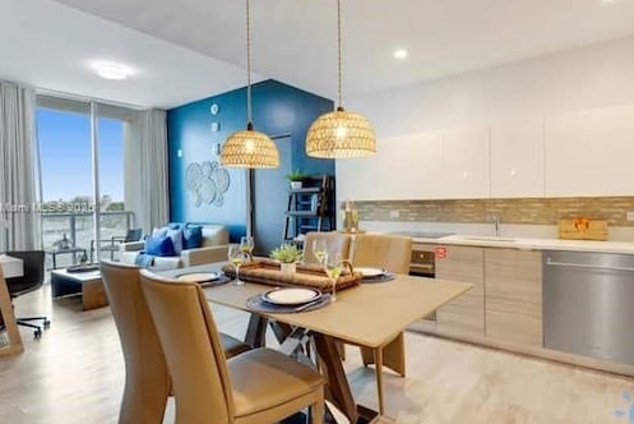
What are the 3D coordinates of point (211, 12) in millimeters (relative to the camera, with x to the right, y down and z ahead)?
(-706, -1339, 2510)

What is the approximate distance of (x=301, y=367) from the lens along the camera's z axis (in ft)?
5.60

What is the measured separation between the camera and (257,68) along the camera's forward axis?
3.59 m

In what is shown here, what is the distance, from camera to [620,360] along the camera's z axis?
8.33 ft

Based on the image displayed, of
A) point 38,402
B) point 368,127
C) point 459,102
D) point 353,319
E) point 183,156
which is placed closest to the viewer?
point 353,319

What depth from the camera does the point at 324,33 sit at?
2848mm

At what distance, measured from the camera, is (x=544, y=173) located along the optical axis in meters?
3.08

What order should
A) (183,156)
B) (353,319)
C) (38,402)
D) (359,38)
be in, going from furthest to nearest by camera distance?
(183,156), (359,38), (38,402), (353,319)

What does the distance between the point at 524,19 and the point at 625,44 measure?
101 centimetres

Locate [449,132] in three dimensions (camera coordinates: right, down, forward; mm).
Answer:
(1286, -772, 3562)

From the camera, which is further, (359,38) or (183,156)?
(183,156)

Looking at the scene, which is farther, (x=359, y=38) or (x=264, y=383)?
(x=359, y=38)

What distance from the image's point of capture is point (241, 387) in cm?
154

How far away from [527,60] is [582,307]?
7.11ft

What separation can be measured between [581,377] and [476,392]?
2.74 ft

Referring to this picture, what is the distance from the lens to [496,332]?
3.05m

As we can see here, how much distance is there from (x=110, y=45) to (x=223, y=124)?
2.22 meters

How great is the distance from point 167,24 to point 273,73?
1.23m

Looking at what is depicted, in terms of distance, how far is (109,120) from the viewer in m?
6.45

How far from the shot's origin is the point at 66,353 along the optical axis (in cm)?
320

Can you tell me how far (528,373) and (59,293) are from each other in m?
5.33

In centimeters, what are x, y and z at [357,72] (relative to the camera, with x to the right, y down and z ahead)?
(41, -139, 368)
